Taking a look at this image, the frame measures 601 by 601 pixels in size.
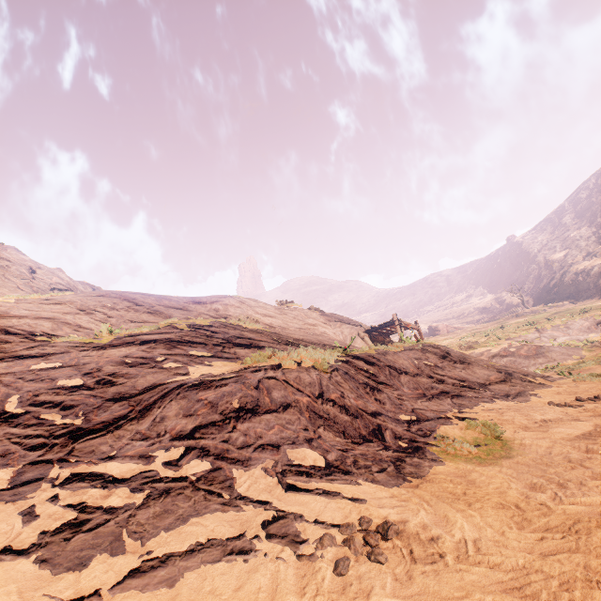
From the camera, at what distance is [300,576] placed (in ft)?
6.99

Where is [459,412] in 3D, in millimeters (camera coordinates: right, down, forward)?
(3213, 2265, 6066)

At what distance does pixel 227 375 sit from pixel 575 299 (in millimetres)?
69730

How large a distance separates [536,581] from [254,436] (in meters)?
2.99

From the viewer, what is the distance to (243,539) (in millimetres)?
2447

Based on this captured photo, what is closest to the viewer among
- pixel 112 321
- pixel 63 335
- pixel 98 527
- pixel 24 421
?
pixel 98 527

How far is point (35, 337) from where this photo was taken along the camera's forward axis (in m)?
8.26

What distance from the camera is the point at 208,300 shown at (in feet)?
50.3

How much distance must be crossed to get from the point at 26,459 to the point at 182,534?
257cm

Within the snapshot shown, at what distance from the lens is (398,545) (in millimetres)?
2432

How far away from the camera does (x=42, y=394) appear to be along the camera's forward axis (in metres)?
5.16

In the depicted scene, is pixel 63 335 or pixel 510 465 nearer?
pixel 510 465

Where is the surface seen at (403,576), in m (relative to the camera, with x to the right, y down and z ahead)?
(0.73, 1.96, 2.14)

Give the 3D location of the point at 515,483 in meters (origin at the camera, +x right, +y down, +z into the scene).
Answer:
(2.53, 2.16, 3.55)

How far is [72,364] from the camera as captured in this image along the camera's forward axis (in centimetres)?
623

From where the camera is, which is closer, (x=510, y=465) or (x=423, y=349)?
(x=510, y=465)

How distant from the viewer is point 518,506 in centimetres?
298

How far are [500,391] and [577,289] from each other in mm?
64142

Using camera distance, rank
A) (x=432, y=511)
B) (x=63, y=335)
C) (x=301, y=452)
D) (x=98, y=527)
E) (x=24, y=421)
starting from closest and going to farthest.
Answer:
(x=98, y=527) < (x=432, y=511) < (x=301, y=452) < (x=24, y=421) < (x=63, y=335)

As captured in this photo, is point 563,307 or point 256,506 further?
point 563,307

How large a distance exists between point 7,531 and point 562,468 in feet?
19.0

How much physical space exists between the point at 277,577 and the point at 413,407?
15.6 feet

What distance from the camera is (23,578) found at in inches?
83.5
